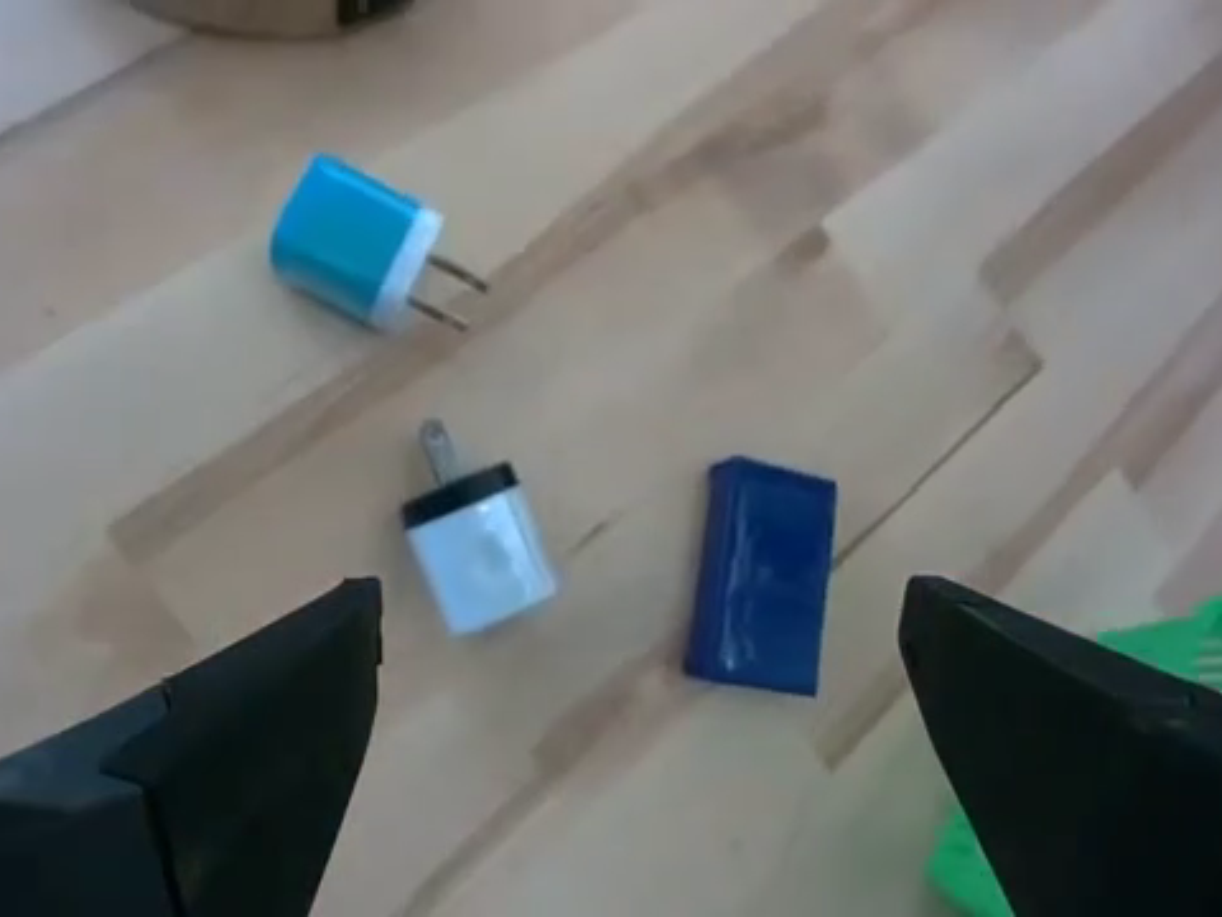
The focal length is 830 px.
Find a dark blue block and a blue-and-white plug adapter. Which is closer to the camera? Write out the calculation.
Dark blue block: pixel (775, 505), depth ≈ 23.0 cm
Blue-and-white plug adapter: pixel (355, 230), depth ≈ 19.4 cm
Comparison: 19.4 < 23.0
Closer: blue-and-white plug adapter
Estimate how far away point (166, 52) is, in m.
0.216
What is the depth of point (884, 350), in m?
0.268
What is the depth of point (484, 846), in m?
0.209
